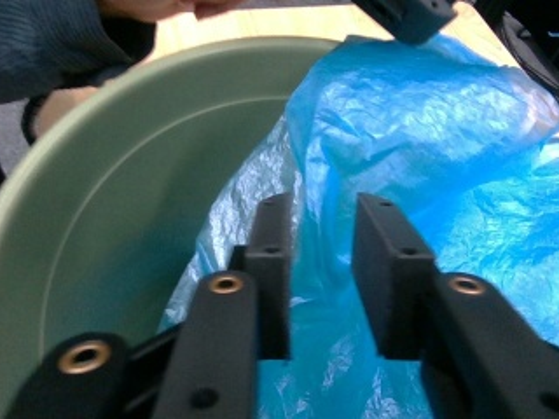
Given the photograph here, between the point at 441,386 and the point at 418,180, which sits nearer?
the point at 441,386

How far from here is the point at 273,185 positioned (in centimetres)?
13.9

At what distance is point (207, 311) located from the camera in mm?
63

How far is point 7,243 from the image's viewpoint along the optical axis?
0.407ft

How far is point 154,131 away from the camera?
0.176 metres

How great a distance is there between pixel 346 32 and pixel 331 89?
0.426 m

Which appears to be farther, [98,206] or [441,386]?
[98,206]

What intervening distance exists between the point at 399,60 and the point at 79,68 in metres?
0.196

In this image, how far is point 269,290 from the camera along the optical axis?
7.5cm

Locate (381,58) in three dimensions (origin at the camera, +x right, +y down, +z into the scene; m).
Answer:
(0.044, -0.065, 0.162)

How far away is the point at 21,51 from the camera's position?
8.95 inches

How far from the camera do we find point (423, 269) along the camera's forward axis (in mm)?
73

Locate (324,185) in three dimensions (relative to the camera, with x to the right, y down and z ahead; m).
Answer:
(0.015, -0.008, 0.128)

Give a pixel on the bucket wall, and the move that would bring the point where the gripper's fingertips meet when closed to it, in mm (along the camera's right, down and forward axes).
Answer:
(93, 199), offset (-88, -10, 47)

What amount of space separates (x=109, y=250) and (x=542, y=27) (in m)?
1.765

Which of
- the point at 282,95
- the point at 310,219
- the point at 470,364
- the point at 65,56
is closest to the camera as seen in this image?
the point at 470,364

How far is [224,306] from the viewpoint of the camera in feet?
0.211

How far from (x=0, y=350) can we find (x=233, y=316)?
0.100m
